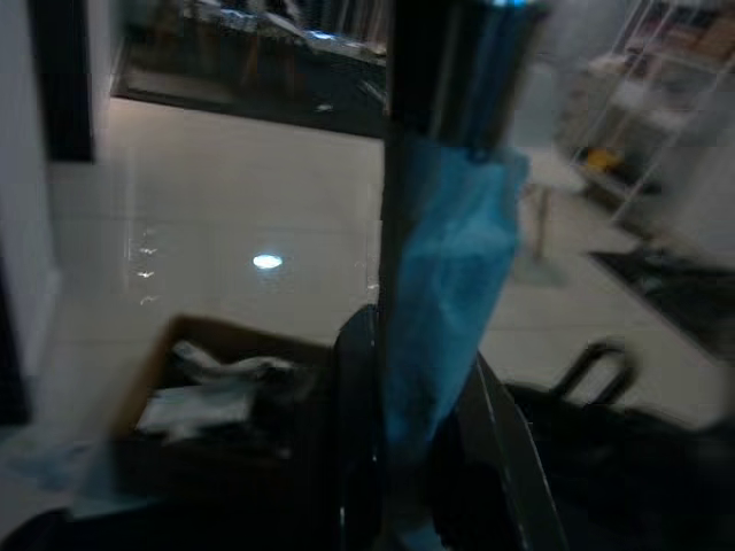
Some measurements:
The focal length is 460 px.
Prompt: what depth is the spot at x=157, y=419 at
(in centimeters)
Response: 78.8 centimeters, roughly.

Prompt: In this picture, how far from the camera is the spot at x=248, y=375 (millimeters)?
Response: Maybe 842 millimeters.

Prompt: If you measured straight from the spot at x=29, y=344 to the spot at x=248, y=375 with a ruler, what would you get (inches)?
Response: Around 15.9 inches.

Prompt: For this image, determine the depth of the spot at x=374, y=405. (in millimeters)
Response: Maybe 71 millimeters.

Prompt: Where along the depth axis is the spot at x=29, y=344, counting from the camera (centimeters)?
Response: 82.4 centimeters, roughly.

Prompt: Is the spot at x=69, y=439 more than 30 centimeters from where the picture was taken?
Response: yes

